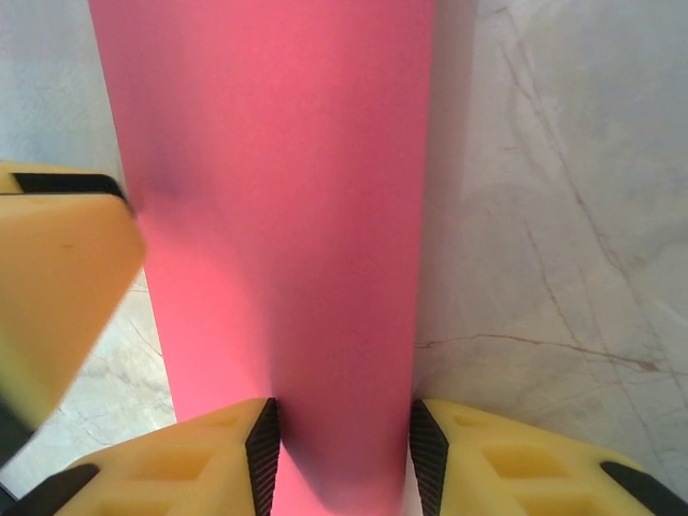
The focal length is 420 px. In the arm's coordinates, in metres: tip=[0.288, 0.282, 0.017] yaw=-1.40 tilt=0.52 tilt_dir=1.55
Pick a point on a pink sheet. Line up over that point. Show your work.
Pink sheet: pixel (271, 118)
Spot straight below the gripper: (345, 418)
Error right in the image ≈ -0.015 m
Error up in the image ≈ 0.062 m
Image right, in the arm's axes = (cos(yaw), sin(yaw)) = (cos(-1.40), sin(-1.40)) = (0.170, -0.985)
Image up, in the arm's axes = (-sin(yaw), cos(yaw)) = (0.985, 0.170)
Move = error right * image right + error up * image up = -0.015 * (0.170, -0.985) + 0.062 * (0.985, 0.170) = (0.059, 0.025) m
Goal = tip + move = (0.288, 0.282) + (0.059, 0.025) = (0.347, 0.307) m
Distance to move = sqrt(0.059^2 + 0.025^2) = 0.064 m
Lined up to begin with (within 0.02 m)? 0.064 >= 0.02, so no
